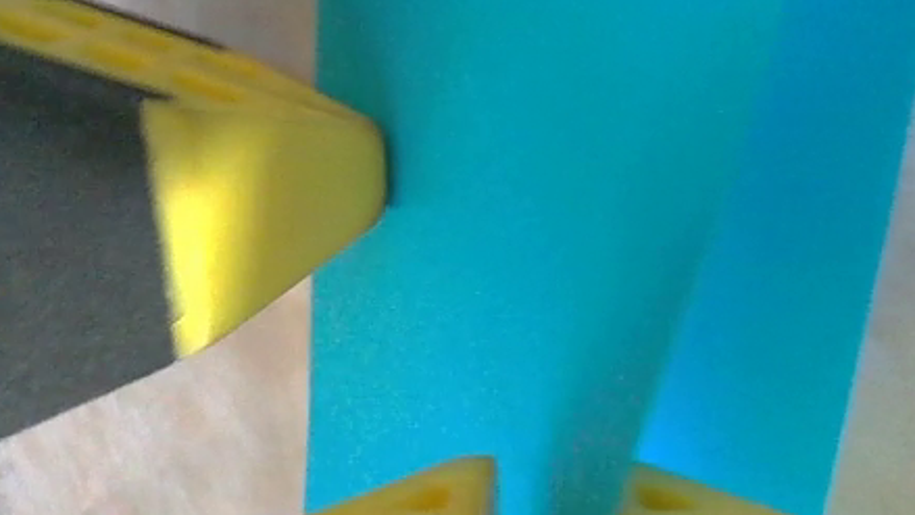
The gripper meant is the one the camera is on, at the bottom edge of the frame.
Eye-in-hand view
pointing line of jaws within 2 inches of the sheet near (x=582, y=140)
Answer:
yes
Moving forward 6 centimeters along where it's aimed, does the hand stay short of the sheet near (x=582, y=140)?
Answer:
no
